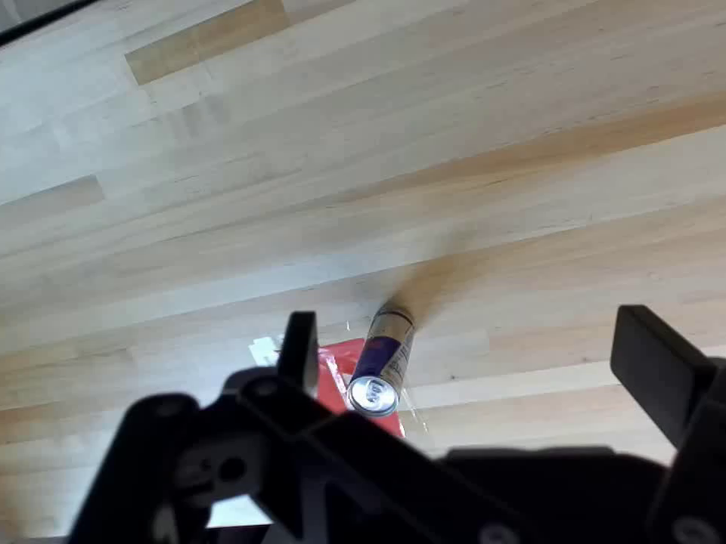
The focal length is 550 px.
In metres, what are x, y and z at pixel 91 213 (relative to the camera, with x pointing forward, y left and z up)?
(0.682, 0.336, 0.073)

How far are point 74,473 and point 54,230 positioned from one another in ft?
1.52

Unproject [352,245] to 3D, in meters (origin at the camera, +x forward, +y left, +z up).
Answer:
(0.626, 0.012, 0.030)

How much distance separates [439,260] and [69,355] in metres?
0.57

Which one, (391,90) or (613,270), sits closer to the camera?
(391,90)

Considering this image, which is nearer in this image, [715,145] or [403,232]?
[715,145]

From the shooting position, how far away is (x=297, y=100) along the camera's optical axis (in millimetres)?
562

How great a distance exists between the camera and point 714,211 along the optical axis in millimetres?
527

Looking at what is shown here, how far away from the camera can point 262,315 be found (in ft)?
2.29

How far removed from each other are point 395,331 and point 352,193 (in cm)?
15.8

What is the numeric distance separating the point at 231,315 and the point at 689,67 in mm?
558

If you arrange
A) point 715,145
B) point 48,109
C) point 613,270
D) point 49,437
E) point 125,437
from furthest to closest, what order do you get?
point 49,437 → point 48,109 → point 613,270 → point 715,145 → point 125,437

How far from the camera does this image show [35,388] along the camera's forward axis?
33.70 inches

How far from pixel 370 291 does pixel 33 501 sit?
0.80 meters

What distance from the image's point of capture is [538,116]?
521mm

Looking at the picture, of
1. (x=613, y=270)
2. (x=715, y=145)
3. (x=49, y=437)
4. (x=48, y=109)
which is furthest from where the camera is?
(x=49, y=437)

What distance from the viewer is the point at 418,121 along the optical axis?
0.55 metres

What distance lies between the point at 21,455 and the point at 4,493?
0.426ft

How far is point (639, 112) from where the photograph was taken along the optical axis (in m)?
0.50

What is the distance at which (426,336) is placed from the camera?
0.66 meters

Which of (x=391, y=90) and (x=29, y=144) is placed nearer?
(x=391, y=90)

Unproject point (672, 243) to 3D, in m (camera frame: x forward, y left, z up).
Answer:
(0.549, -0.308, 0.028)

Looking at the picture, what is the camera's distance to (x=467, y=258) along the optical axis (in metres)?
0.60
